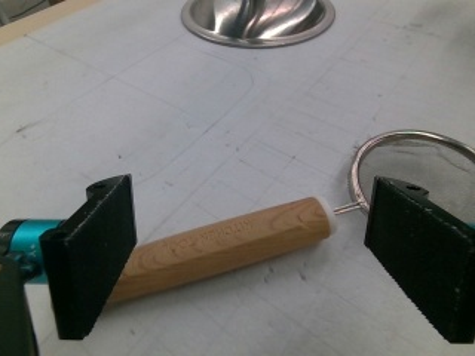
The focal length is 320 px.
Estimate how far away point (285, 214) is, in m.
0.143
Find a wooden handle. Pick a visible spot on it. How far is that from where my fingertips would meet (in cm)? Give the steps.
Where the fingertips would meet: at (247, 199), depth ≈ 11.4 cm
Wooden handle: at (227, 245), depth ≈ 13.6 cm
Forward = object depth - fingertip depth = 13.6 - 11.4 = 2.2 cm
Right of the fingertips ≈ -0.6 cm
Down from the fingertips ≈ 2.1 cm
Distance = √(forward² + right² + down²) = √(2.2² + (-0.6)² + 2.1²) = 3.1 cm
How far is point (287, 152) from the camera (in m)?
0.195
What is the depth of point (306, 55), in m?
0.266
